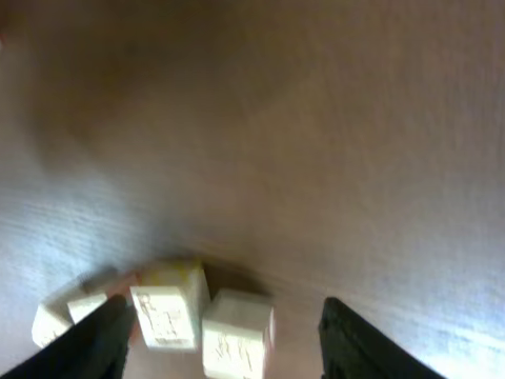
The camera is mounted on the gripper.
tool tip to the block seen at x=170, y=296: 7.6 cm
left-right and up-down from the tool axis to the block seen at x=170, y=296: left 2.5 cm / down 4.5 cm
